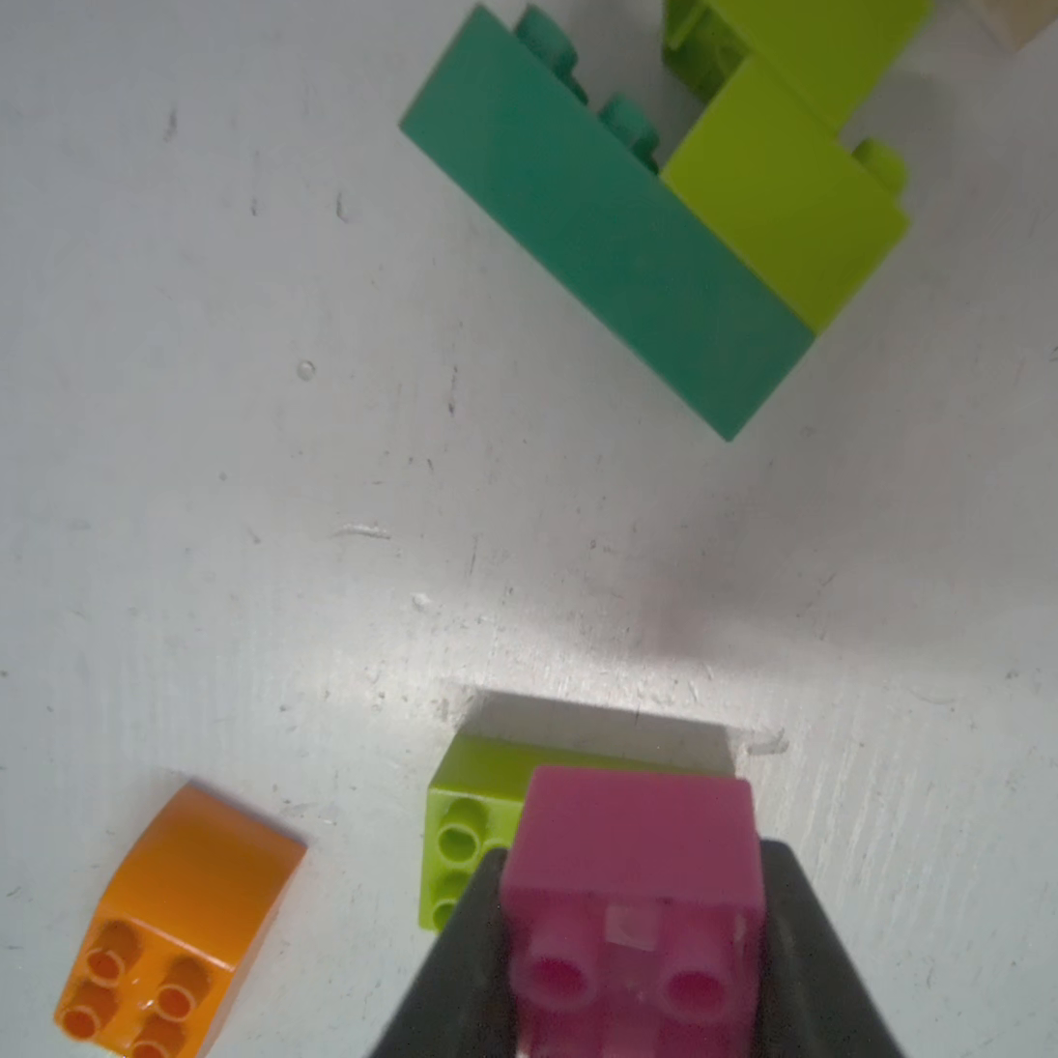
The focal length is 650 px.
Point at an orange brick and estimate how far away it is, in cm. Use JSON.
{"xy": [182, 912], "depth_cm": 13.8}
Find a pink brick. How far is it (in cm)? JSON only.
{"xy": [636, 843], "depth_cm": 8.7}
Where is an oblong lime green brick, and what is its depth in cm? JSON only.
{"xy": [472, 804], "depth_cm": 13.0}
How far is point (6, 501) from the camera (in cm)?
13.4
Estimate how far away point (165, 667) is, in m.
0.142
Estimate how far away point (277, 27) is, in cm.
11.4
